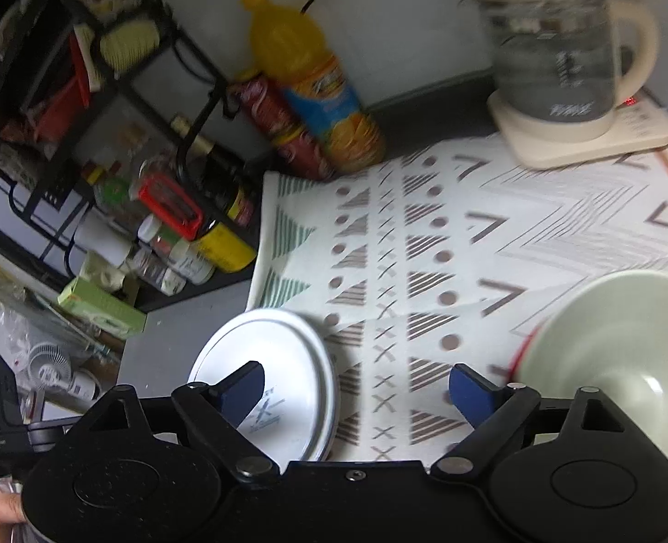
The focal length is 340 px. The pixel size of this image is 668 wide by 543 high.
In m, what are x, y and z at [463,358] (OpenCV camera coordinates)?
(0.106, 0.071, 0.260)

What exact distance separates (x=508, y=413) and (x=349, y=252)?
321 mm

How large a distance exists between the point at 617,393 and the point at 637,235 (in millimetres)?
155

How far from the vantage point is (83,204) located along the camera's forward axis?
549 millimetres

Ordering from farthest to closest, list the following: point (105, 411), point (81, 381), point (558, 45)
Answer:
point (81, 381)
point (558, 45)
point (105, 411)

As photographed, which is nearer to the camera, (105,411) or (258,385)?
(105,411)

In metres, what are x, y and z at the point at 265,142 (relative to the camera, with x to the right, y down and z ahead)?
(-0.107, -0.197, 0.488)

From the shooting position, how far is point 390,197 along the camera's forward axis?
400 millimetres

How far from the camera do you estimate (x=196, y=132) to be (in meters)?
0.338

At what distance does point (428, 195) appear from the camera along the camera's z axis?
14.58 inches

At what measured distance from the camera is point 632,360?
0.153m

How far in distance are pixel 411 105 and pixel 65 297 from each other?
0.641 metres

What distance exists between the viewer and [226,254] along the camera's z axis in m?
0.416

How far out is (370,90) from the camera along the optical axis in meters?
0.435

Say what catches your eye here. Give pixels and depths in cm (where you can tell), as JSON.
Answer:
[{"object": "pale green bowl", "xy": [630, 349], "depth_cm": 15.0}, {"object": "plates", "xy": [282, 349], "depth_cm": 31.8}, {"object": "glass kettle", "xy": [557, 60]}, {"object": "green box", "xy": [103, 308], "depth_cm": 50.1}]

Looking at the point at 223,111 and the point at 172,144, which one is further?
the point at 223,111

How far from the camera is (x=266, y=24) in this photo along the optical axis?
292mm

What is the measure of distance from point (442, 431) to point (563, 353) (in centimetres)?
12.4
